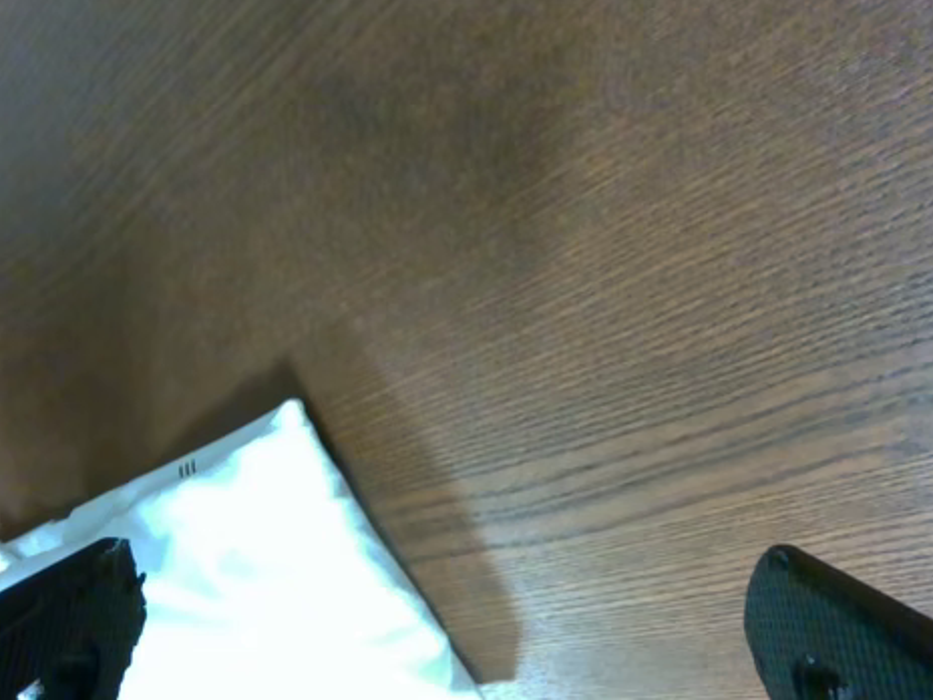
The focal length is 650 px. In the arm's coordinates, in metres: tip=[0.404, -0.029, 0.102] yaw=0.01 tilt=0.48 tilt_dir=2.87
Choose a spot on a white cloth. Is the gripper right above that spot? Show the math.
White cloth: at (286, 610)
Spot straight below the gripper: (616, 355)
Gap right in the image ≈ -0.129 m
Gap up in the image ≈ -0.136 m
Image right, in the arm's axes = (cos(yaw), sin(yaw)) = (cos(0.01), sin(0.01)) = (1.000, 0.010)
Image up, in the arm's axes = (-sin(yaw), cos(yaw)) = (-0.010, 1.000)
Move = gap right × image right + gap up × image up = -0.129 × (1.000, 0.010) + (-0.136) × (-0.010, 1.000) = (-0.128, -0.137) m
Goal = tip + move = (0.404, -0.029) + (-0.128, -0.137) = (0.276, -0.166) m
Length of the move = √((-0.128)² + (-0.137)²) = 0.187 m
Lined up (within 0.02 m)? 0.187 ≥ 0.02, so no
